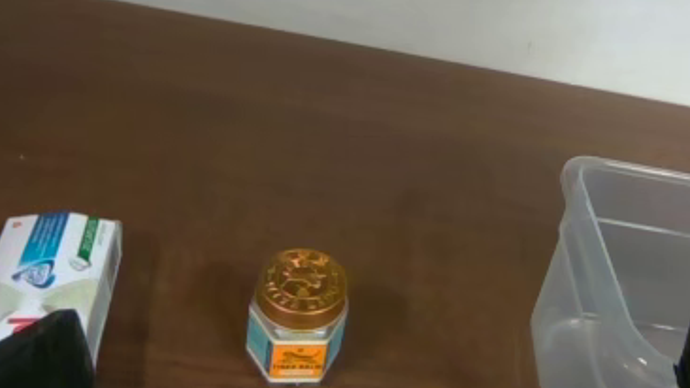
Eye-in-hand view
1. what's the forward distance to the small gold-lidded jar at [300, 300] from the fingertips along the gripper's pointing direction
12.6 centimeters
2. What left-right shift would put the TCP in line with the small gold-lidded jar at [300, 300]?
left 3.8 centimeters
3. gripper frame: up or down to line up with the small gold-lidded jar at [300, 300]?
down
